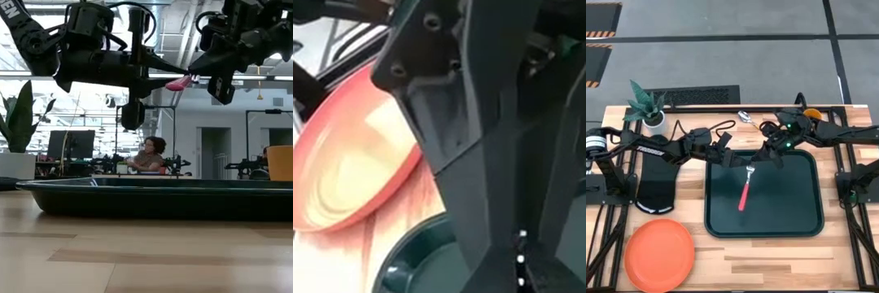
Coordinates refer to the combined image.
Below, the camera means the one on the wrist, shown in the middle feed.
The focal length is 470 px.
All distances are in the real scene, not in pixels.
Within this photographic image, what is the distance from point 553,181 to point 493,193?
18 mm

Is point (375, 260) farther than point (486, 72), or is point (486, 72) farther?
point (375, 260)

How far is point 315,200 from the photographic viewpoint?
0.583 m

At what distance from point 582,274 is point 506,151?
0.712 ft

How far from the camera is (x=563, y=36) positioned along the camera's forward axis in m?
0.152

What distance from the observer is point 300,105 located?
729 millimetres

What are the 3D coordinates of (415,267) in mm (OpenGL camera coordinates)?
(-22, -111, -420)

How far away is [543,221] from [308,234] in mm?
489

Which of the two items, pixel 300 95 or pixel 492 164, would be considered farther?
pixel 300 95

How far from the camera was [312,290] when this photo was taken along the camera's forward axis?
1.639ft

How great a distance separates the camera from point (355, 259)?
1.589 ft

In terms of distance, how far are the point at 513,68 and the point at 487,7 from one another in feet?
0.058

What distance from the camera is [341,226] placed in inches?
19.90

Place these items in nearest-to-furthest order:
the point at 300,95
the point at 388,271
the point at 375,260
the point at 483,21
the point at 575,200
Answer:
the point at 483,21 → the point at 575,200 → the point at 388,271 → the point at 375,260 → the point at 300,95

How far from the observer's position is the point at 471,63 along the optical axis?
0.129 meters

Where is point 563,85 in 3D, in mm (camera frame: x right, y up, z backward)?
(38, 19, -144)

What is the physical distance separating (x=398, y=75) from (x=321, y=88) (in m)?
0.604

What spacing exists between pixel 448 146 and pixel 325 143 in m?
0.526

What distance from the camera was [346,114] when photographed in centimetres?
65.3

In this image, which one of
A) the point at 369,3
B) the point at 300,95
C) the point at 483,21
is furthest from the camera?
the point at 300,95

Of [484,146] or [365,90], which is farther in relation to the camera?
[365,90]

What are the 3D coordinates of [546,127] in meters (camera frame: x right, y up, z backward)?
(0.032, 0.006, -0.141)

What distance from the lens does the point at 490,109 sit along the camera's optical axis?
5.23 inches
